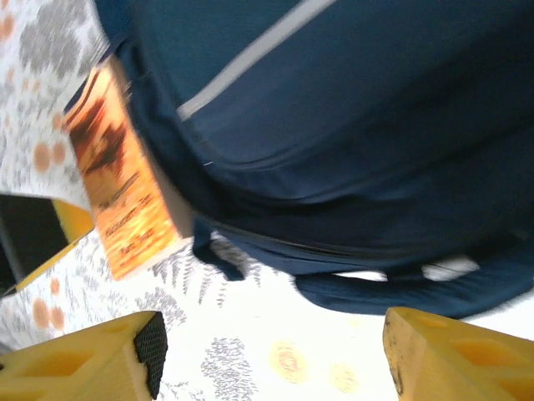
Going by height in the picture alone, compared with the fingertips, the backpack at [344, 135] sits higher.
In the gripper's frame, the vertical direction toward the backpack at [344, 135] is up.
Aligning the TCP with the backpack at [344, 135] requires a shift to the right.
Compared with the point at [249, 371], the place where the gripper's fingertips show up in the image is higher.
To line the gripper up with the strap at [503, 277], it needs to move 94 mm right.
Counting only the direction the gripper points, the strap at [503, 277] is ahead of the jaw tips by 35 mm.
